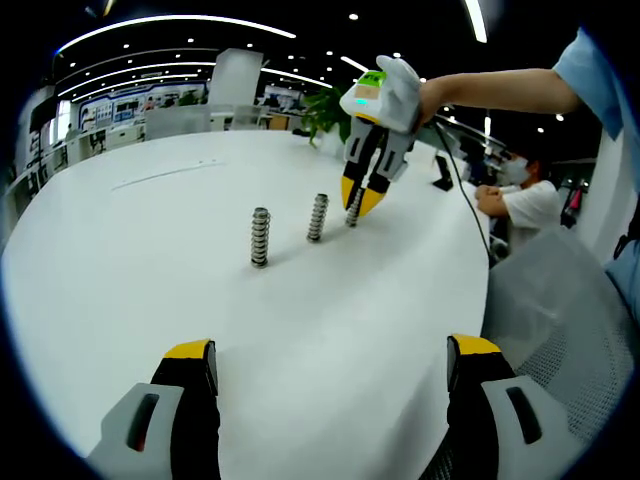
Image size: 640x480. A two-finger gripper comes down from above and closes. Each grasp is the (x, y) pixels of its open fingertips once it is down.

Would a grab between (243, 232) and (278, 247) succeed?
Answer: Yes

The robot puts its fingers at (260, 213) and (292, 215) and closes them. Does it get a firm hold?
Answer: No

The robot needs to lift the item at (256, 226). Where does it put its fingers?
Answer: [[240, 238], [280, 240]]

